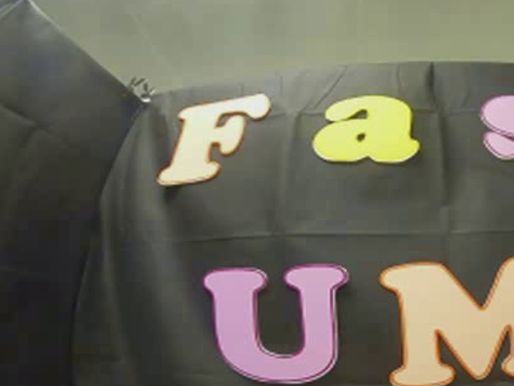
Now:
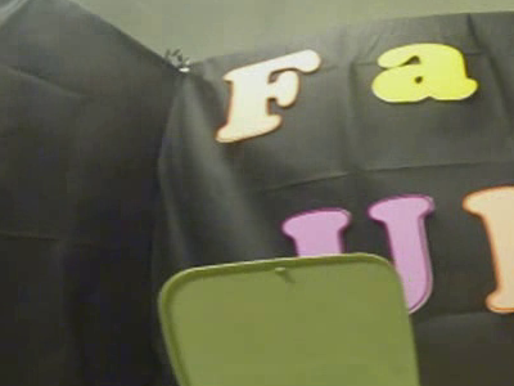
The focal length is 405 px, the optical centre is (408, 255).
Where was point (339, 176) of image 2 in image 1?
[262, 236]
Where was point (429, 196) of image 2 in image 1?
[346, 267]
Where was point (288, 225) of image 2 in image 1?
[209, 280]
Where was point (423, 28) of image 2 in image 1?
[380, 77]
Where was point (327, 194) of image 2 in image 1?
[248, 253]
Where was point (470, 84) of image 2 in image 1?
[413, 145]
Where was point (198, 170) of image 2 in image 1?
[136, 210]
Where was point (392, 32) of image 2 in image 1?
[348, 80]
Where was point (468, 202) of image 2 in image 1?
[385, 277]
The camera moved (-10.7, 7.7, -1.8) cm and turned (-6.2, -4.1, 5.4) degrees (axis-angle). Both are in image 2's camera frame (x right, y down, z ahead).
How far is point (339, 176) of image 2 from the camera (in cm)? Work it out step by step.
Match in image 1: (262, 236)
Lens distortion: too large to triangulate
Depth by eye ≈ 82.1 cm
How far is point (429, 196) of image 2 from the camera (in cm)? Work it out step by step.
Match in image 1: (346, 267)
Lens distortion: too large to triangulate
Depth by eye ≈ 78.0 cm
